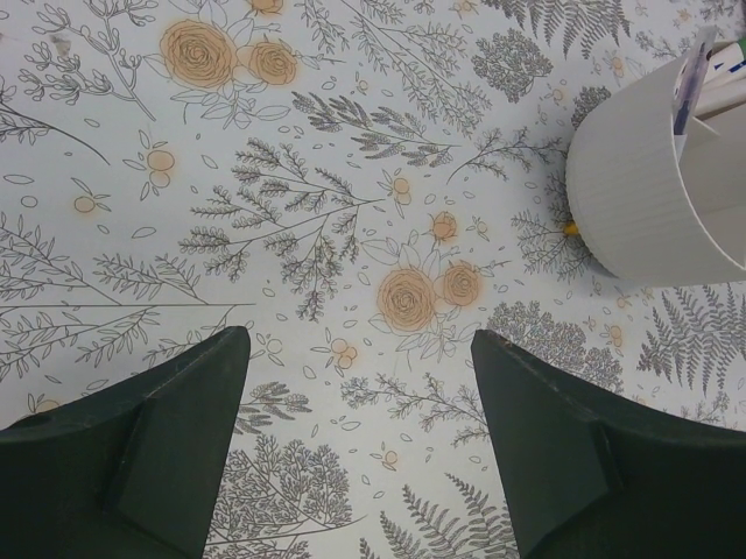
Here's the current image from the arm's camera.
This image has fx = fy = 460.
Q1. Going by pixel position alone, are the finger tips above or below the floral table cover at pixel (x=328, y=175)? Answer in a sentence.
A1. In the photo, the finger tips are below the floral table cover at pixel (x=328, y=175).

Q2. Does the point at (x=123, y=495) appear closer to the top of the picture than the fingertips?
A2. No.

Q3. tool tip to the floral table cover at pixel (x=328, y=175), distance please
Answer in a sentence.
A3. The distance from the fingertips to the floral table cover is 147 mm.

